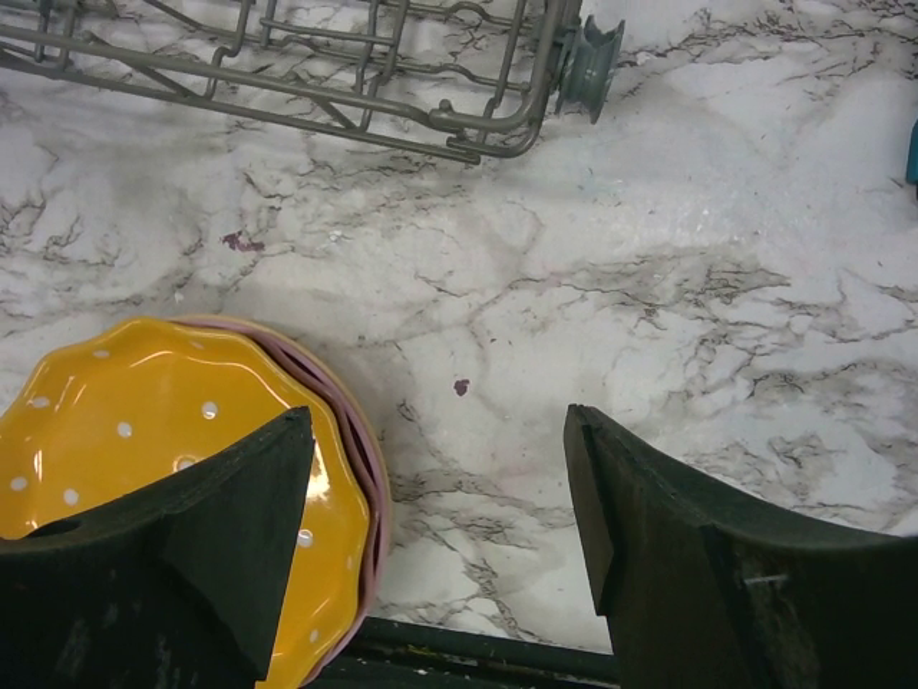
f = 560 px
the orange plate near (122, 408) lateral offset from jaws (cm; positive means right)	-16
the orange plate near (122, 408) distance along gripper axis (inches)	3
